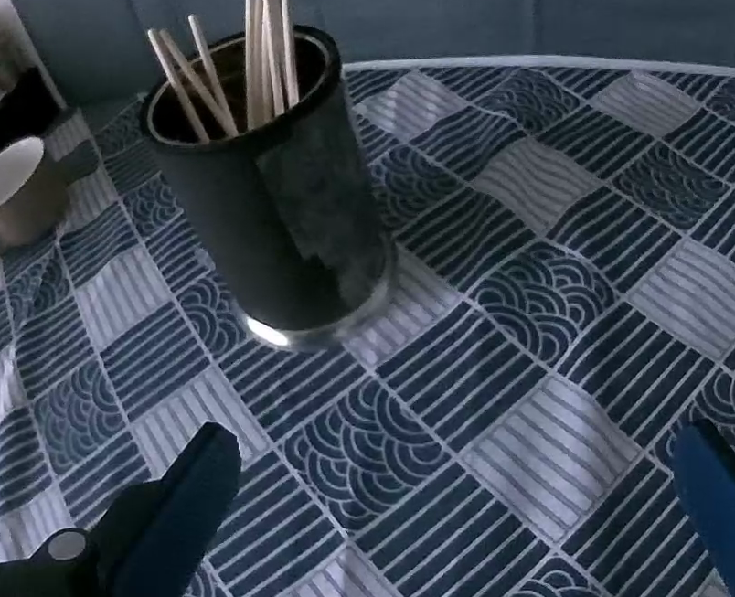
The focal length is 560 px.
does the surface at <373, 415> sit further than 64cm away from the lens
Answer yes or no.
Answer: No
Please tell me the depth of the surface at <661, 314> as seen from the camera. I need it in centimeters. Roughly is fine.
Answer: Approximately 32cm
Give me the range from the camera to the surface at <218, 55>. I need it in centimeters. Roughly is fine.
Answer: Approximately 29cm
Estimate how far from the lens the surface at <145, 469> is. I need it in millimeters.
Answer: Approximately 332mm
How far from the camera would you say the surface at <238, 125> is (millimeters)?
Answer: Approximately 316mm
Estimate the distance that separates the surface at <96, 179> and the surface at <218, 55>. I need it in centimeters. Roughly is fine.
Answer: Approximately 30cm
